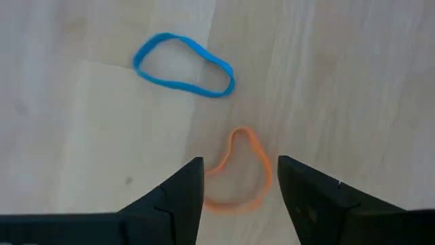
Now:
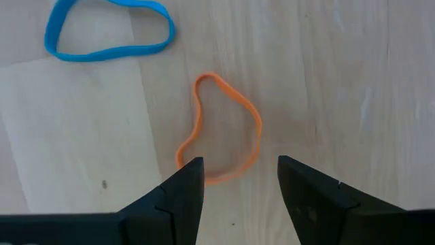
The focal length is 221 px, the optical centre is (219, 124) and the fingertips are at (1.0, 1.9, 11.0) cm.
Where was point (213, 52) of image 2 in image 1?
[255, 114]
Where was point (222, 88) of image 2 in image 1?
[251, 143]
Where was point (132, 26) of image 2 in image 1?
[202, 73]
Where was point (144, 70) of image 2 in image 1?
[197, 108]
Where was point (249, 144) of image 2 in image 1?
[256, 191]
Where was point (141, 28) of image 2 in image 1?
[207, 76]
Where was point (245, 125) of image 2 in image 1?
[258, 176]
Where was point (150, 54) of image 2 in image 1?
[206, 96]
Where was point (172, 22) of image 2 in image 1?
[233, 81]
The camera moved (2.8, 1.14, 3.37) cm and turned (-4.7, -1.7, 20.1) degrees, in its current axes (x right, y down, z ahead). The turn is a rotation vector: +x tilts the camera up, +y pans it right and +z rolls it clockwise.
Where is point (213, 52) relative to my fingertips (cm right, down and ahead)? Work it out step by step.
Match in image 1: (255, 114)
Lens distortion: small
With the camera's turn undone = (255, 114) rotated by (4.7, 1.7, -20.1) degrees = (253, 83)
Parallax in x = 253 - 213 = 40 px
Pixels from centre = 253 - 219 = 34 px
Depth = (focal length * move right - pixels from centre * move ahead) / parallax = (221 * 2.8 - 34 * 3.37) / 40 = (618.8 - 114.58) / 40 = 504.22 / 40 = 12.6 cm
Right of the camera = (x - centre x) * depth / focal length = (213 - 219) * 12.6 / 221 = -0.3 cm
Down from the camera = (y - centre y) * depth / focal length = (52 - 124) * 12.6 / 221 = -4.1 cm
From the fingertips = (right, down, depth) - fingertips = (-0.3, -4.1, 12.6) - (1.0, 1.9, 11.0) = (-1.3, -6.0, 1.6) cm
If I closed now, would that point be between the fingertips? no
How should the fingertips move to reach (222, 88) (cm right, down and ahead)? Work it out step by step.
Match in image 1: (251, 143)
Lens distortion: small
With the camera's turn undone = (251, 143) rotated by (4.7, 1.7, -20.1) degrees = (259, 112)
Parallax in x = 259 - 222 = 37 px
Pixels from centre = 259 - 219 = 40 px
Depth = (focal length * move right - pixels from centre * move ahead) / parallax = (221 * 2.8 - 40 * 3.37) / 37 = (618.8 - 134.8) / 37 = 484 / 37 = 13.1 cm
Right of the camera = (x - centre x) * depth / focal length = (222 - 219) * 13.1 / 221 = 0.2 cm
Down from the camera = (y - centre y) * depth / focal length = (88 - 124) * 13.1 / 221 = -2.1 cm
From the fingertips = (right, down, depth) - fingertips = (0.2, -2.1, 13.1) - (1.0, 1.9, 11.0) = (-0.8, -4.0, 2.1) cm
If I closed now, would that point be between the fingertips? no
